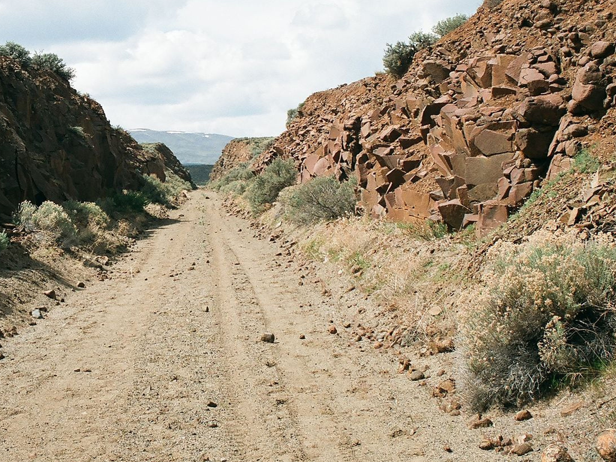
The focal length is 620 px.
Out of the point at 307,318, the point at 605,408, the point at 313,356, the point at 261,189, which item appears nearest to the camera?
the point at 605,408

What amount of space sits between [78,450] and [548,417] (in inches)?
174

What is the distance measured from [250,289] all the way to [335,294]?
202 centimetres

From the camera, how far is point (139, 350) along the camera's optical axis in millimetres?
9090

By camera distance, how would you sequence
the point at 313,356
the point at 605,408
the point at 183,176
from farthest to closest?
the point at 183,176 → the point at 313,356 → the point at 605,408

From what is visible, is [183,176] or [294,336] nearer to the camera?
[294,336]

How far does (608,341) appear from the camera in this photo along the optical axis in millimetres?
5950

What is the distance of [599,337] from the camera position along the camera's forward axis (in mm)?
6003

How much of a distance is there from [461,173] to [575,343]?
6.05 metres

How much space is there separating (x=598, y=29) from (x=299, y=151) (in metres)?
19.5

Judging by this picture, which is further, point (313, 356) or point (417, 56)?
point (417, 56)

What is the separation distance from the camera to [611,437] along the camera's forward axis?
4.79 metres

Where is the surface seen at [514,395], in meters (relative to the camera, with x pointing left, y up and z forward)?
(-2.04, -1.63, 6.22)

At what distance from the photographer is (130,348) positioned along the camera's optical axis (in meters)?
9.23

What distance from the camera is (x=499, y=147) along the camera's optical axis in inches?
434

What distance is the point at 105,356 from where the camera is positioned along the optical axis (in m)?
8.94

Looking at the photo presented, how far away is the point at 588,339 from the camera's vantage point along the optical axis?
6123 mm

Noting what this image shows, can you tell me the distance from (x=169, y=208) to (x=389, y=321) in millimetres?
28799

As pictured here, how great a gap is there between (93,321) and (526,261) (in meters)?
7.63

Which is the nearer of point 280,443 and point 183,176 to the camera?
point 280,443

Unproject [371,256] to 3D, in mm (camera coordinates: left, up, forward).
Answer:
(-1360, -534, 13284)

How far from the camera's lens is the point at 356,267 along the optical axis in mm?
13183

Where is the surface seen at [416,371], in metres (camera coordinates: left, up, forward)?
(-1.35, -1.75, 7.75)
